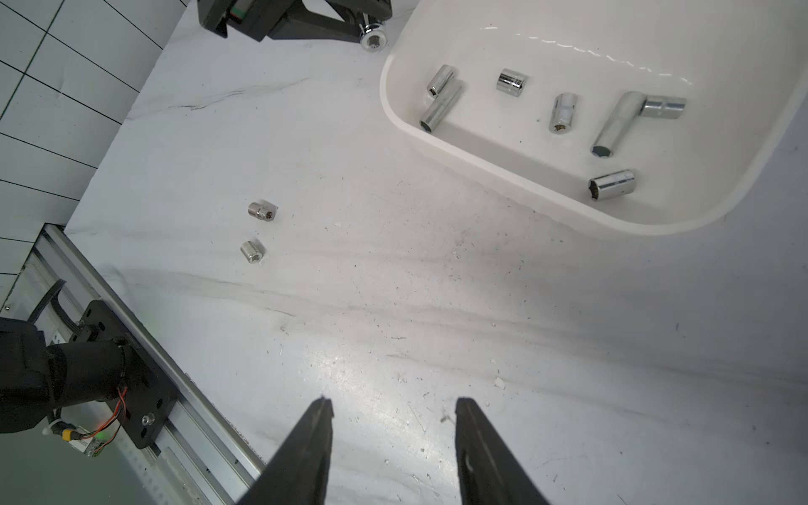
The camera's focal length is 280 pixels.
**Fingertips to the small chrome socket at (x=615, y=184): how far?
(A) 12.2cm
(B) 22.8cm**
B

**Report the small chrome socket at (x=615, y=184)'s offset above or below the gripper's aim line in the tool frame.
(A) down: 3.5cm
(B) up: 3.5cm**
B

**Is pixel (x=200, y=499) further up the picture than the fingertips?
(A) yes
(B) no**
B

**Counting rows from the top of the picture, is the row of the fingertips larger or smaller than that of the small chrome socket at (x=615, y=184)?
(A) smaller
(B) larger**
B

